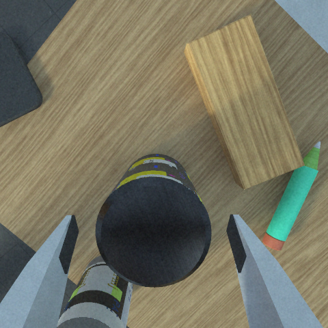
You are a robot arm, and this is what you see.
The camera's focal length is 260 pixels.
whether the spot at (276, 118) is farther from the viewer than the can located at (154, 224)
yep
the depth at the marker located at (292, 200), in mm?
The marker located at (292, 200) sits about 252 mm away.
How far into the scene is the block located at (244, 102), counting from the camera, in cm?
It's roughly 22.7 cm from the lens.
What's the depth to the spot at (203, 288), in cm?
Approximately 28.4 cm.
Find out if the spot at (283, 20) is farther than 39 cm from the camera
nope
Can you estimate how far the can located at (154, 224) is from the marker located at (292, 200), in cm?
About 16.5 cm apart.
